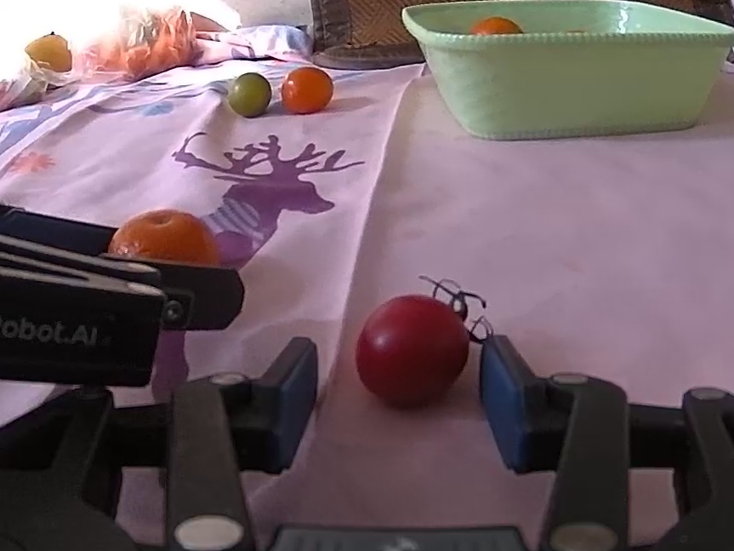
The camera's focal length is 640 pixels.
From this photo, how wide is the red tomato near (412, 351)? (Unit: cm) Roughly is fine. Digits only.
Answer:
3
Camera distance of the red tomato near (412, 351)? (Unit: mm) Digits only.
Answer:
146
